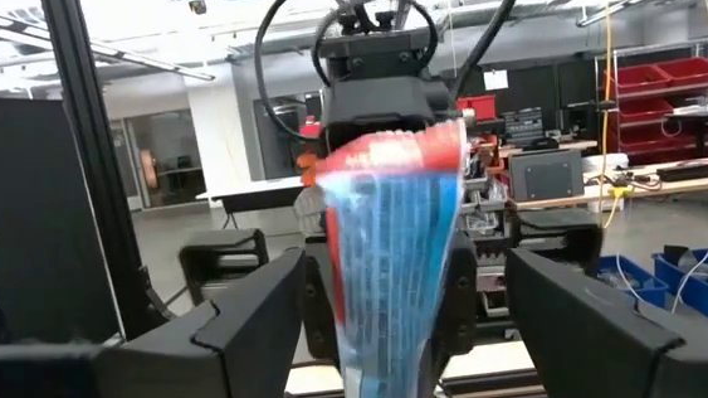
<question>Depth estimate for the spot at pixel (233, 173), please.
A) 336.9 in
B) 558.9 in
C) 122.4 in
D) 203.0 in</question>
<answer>D) 203.0 in</answer>
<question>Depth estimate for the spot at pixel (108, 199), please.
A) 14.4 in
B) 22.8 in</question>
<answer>B) 22.8 in</answer>
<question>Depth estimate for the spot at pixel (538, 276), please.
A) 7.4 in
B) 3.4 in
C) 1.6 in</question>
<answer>B) 3.4 in</answer>
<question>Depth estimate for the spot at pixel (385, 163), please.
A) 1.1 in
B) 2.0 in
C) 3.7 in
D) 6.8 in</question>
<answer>C) 3.7 in</answer>
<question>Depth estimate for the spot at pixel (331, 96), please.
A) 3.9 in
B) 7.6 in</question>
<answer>B) 7.6 in</answer>
